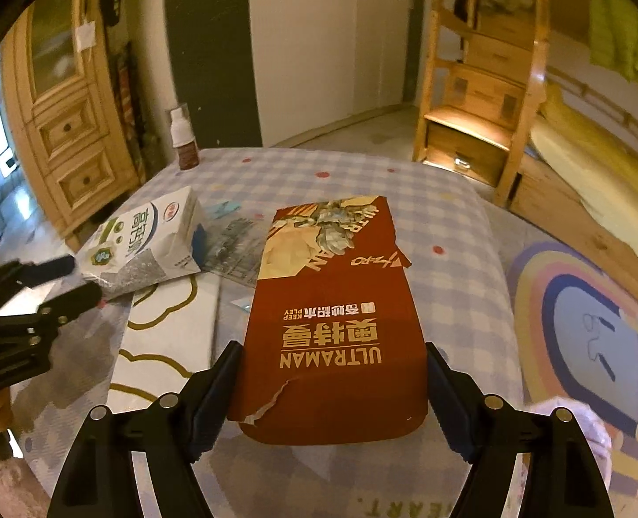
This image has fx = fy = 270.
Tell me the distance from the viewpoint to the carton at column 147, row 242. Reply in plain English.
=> The camera is separated from the carton at column 147, row 242 by 16.4 cm.
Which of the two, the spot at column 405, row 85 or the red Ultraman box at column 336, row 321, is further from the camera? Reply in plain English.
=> Of the two, the spot at column 405, row 85 and the red Ultraman box at column 336, row 321, the farther is the spot at column 405, row 85.
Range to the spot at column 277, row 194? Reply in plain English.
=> The spot at column 277, row 194 appears at a camera distance of 26.8 cm.
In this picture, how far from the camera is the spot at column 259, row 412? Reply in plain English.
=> The z-distance from the camera to the spot at column 259, row 412 is 8.7 cm.
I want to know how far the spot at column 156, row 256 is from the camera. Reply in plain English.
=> In this image, the depth of the spot at column 156, row 256 is roughly 15.7 cm.
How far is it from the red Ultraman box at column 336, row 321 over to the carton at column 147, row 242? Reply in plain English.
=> The direct distance between the red Ultraman box at column 336, row 321 and the carton at column 147, row 242 works out to 14.4 cm.
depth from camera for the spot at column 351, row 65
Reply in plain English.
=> The z-distance from the camera to the spot at column 351, row 65 is 135.5 cm.
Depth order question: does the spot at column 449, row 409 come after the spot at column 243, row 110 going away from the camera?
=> No.
